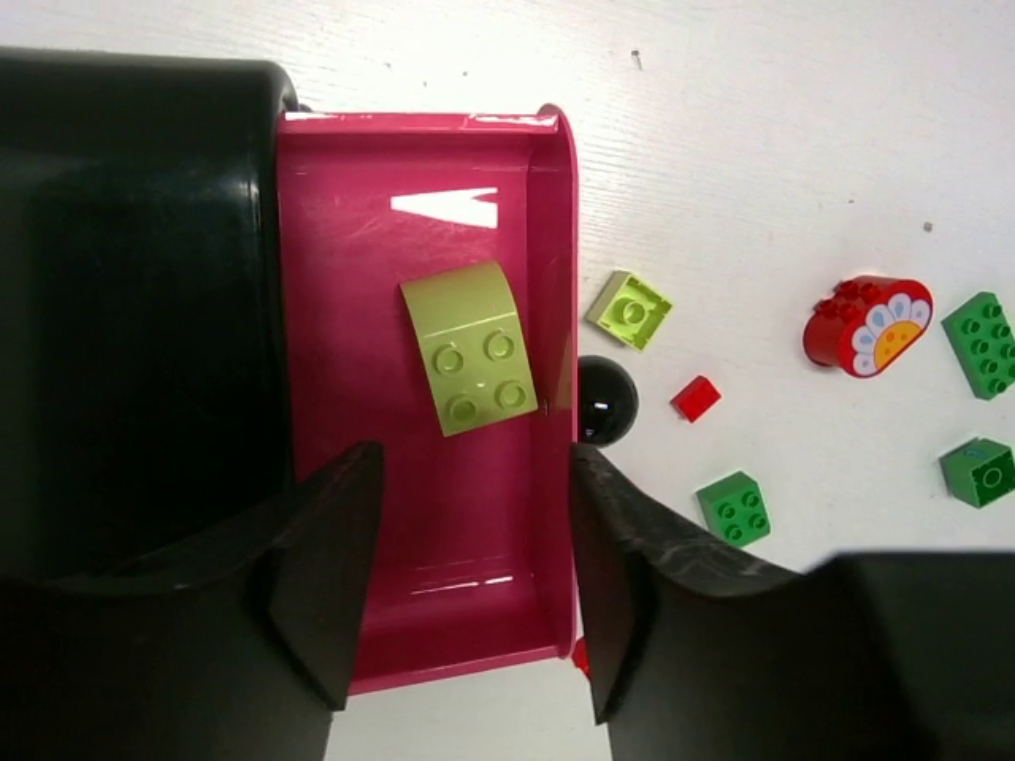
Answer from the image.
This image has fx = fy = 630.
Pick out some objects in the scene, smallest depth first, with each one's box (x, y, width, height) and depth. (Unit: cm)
- lime green toy block: [401, 262, 137, 174], 18.4 cm
- black ball: [579, 355, 60, 92], 19.3 cm
- pink plastic drawer: [278, 108, 299, 585], 22.4 cm
- green toy block: [585, 271, 86, 79], 33.6 cm
- red flower toy block: [802, 276, 131, 101], 34.2 cm
- small red block: [671, 376, 51, 47], 36.2 cm
- green toy block: [696, 471, 75, 76], 36.9 cm
- green toy block: [942, 292, 73, 108], 38.2 cm
- green toy block: [940, 438, 75, 69], 39.7 cm

